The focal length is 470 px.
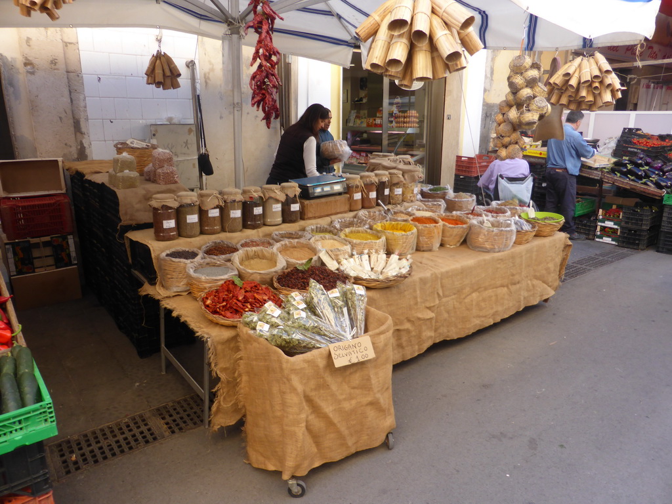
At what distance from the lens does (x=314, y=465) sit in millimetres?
2340

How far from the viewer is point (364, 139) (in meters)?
9.06

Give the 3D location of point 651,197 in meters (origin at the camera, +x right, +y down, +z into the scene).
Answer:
(4.29, -0.75, 6.37)

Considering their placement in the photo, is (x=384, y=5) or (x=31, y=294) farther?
(x=31, y=294)

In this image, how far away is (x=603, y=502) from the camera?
2.24m

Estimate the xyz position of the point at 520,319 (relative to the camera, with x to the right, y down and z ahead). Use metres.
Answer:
(1.71, 0.62, 4.34)

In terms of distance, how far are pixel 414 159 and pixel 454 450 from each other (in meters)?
6.97

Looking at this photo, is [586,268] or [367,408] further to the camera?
[586,268]

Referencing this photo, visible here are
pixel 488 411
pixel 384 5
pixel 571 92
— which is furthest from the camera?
pixel 571 92

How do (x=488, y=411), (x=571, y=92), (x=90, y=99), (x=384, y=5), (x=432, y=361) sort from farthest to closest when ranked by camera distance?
(x=90, y=99)
(x=571, y=92)
(x=432, y=361)
(x=488, y=411)
(x=384, y=5)

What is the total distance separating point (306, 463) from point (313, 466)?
7 centimetres

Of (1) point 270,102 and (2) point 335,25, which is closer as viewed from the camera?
(1) point 270,102

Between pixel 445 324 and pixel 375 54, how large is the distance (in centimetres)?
212

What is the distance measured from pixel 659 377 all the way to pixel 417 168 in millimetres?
2697

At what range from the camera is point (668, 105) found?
12.7 meters

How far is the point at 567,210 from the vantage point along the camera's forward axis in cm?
683

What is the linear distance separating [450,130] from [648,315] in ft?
17.2

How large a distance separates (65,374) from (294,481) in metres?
2.05

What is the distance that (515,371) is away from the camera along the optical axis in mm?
3422

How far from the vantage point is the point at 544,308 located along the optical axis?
4578 mm

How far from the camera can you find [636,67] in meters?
11.5

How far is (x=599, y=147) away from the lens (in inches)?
323

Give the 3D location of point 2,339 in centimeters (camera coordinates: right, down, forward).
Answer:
(-150, 39, 210)
